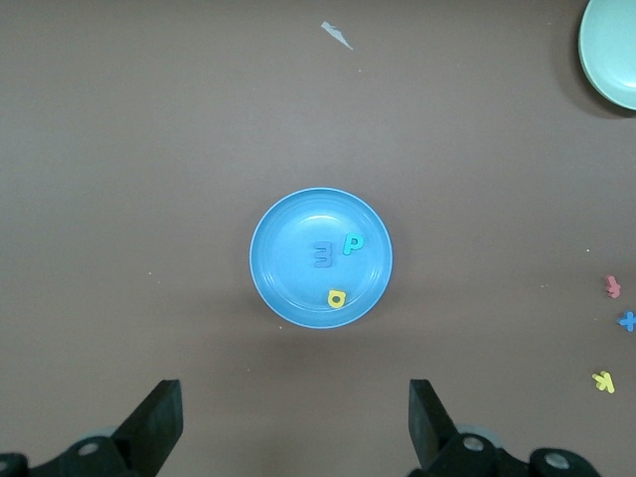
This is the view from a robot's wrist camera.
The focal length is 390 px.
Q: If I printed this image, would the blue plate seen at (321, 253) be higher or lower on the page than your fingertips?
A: Higher
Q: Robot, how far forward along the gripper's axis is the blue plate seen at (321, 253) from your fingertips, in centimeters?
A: 38.8
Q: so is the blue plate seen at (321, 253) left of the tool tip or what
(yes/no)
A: No
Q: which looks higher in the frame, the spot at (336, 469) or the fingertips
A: The fingertips
